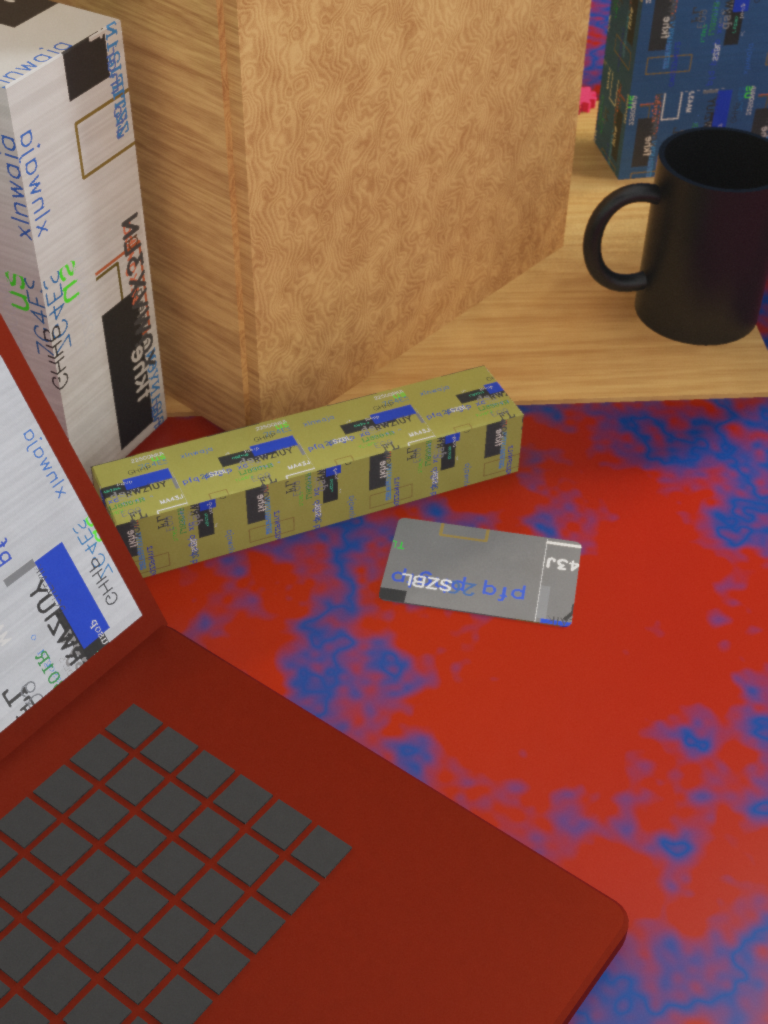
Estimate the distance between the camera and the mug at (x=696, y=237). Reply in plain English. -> The mug at (x=696, y=237) is at a depth of 726 millimeters.
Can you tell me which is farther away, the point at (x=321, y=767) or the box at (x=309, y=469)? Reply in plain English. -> Between the point at (x=321, y=767) and the box at (x=309, y=469), the greater distance from the camera belongs to the box at (x=309, y=469).
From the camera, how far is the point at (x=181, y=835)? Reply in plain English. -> In camera coordinates, the point at (x=181, y=835) has a depth of 523 millimeters.
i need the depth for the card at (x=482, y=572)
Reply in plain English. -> From the lens, the card at (x=482, y=572) is about 642 millimeters away.
